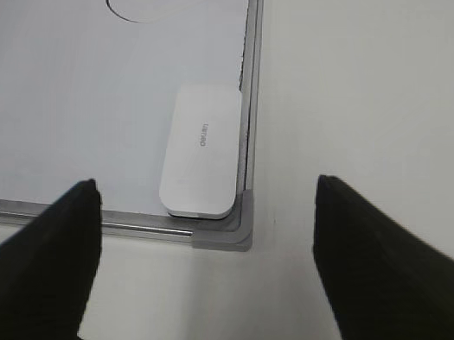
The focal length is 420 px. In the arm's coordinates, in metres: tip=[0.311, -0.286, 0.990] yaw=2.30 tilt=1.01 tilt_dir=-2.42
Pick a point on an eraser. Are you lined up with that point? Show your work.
Eraser: pixel (201, 150)
Going straight down, the gripper lands at: (197, 324)
Gap right in the image ≈ 0.003 m
Gap up in the image ≈ 0.128 m
Image right, in the arm's axes = (cos(yaw), sin(yaw)) = (cos(2.30), sin(2.30)) = (-0.666, 0.746)
Image up, in the arm's axes = (-sin(yaw), cos(yaw)) = (-0.746, -0.666)
Move = gap right × image right + gap up × image up = 0.003 × (-0.666, 0.746) + 0.128 × (-0.746, -0.666) = (-0.097, -0.083) m
New position = tip + move = (0.311, -0.286) + (-0.097, -0.083) = (0.214, -0.369) m
Distance to move = √((-0.097)² + (-0.083)²) = 0.128 m
Lined up (within 0.02 m)? 0.128 ≥ 0.02, so no
